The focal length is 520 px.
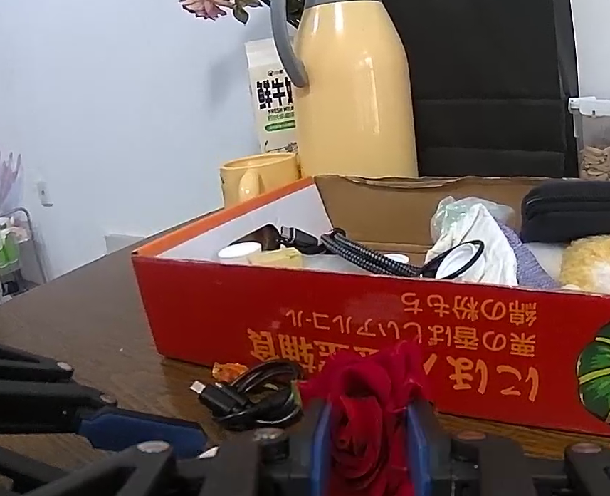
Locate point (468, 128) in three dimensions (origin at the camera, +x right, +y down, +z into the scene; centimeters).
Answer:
(19.7, -14.9, 61.7)

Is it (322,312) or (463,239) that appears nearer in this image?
(322,312)

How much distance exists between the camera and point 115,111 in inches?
49.65

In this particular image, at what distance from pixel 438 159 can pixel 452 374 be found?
0.473 metres

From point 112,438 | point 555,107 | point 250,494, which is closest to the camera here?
point 250,494

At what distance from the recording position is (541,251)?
287 mm

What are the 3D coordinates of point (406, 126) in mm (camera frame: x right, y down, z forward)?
(113, -139, 583)

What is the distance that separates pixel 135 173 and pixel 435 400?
3.860 feet

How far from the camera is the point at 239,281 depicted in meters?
0.271

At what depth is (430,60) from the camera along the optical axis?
0.630m

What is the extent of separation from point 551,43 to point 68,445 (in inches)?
23.01

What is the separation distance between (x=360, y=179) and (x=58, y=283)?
0.353m

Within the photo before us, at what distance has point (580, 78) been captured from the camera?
0.604 m

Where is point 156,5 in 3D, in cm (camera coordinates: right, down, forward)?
(-34.2, -54.0, 106.4)

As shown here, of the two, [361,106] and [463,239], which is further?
[361,106]

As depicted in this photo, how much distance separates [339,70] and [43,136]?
1.359 meters

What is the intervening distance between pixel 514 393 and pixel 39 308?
17.41 inches

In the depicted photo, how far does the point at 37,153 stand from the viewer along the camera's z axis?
5.317ft

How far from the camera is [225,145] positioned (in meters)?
1.051

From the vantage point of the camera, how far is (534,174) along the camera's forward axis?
1.887 feet

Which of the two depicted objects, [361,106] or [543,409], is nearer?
[543,409]

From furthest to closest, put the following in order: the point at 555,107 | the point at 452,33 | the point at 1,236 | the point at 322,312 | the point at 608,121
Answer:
the point at 1,236 → the point at 452,33 → the point at 555,107 → the point at 608,121 → the point at 322,312

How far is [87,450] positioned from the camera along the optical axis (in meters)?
0.249
